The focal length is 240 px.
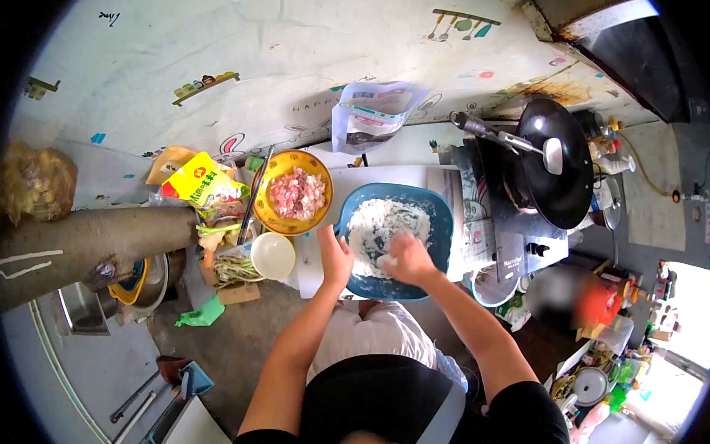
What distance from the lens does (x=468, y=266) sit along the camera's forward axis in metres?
0.627

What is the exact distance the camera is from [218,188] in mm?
431

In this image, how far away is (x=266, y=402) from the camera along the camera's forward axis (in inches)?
8.35

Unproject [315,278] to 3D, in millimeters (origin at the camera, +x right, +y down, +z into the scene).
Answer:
(-100, 143, 597)

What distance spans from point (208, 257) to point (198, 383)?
1471 millimetres

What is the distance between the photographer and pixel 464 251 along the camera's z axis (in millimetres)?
628

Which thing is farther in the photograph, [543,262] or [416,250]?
[543,262]

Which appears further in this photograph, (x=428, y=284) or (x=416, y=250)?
(x=416, y=250)

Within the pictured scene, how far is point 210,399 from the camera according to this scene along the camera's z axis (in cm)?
129.8

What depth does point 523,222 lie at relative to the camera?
1.799 feet

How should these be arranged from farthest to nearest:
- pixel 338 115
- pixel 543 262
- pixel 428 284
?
pixel 543 262, pixel 428 284, pixel 338 115

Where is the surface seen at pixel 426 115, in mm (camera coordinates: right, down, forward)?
(177, -270, 547)

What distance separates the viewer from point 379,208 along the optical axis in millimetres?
579

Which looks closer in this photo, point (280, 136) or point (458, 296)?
point (458, 296)

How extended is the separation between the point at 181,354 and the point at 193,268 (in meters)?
1.005

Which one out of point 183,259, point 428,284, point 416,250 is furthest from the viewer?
point 183,259

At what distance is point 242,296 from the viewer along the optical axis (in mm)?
1093

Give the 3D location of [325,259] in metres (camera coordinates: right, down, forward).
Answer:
(-0.060, 0.075, 0.476)

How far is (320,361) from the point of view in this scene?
0.386m

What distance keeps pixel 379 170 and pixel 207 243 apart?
1.451ft

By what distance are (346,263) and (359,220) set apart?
0.141 m

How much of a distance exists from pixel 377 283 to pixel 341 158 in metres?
0.321

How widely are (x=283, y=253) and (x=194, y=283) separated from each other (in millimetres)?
698
